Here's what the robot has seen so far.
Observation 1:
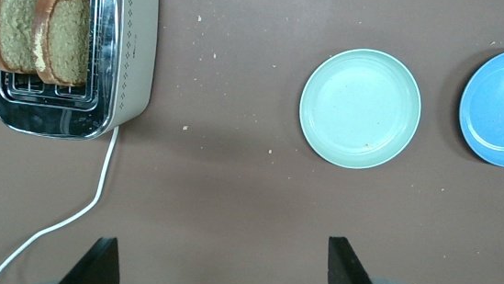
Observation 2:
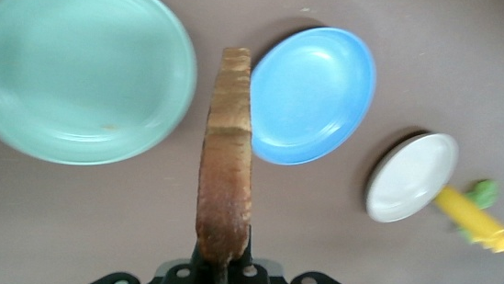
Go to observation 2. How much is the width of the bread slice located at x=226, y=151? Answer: Something like 18 millimetres.
